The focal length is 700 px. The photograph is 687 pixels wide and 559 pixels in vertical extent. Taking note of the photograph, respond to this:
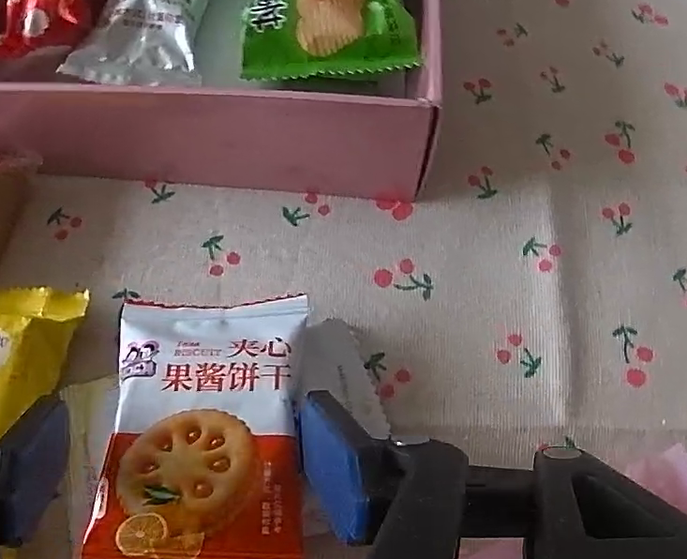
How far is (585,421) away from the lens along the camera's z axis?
0.188m

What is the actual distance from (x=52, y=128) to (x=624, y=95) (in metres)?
0.203

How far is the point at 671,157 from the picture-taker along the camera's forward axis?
231mm

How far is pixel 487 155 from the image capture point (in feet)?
0.752

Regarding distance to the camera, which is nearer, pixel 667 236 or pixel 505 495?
pixel 505 495

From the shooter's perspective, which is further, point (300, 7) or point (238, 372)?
point (300, 7)

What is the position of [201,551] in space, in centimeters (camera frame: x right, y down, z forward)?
(-2.4, 5.1, 12.1)

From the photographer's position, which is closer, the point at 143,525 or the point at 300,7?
the point at 143,525

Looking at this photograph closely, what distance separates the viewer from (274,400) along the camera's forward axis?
0.140 m

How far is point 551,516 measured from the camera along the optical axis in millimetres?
77

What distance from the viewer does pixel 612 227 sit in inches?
8.56

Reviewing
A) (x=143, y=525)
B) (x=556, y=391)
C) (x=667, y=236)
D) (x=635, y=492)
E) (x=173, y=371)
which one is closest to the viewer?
(x=635, y=492)

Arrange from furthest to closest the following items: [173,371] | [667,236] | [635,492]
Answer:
[667,236] → [173,371] → [635,492]

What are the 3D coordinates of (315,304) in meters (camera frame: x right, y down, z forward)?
(-0.008, 0.007, 0.203)

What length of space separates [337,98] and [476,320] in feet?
0.243

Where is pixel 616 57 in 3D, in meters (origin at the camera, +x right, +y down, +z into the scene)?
(0.112, -0.084, 0.253)

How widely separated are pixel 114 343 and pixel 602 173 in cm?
16.7

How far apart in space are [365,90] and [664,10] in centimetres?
15.4

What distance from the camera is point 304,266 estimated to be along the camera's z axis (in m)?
0.208

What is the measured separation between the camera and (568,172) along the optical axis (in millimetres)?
226

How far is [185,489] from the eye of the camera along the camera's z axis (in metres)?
0.124

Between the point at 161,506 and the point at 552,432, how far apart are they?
0.367 feet

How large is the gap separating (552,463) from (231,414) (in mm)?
68
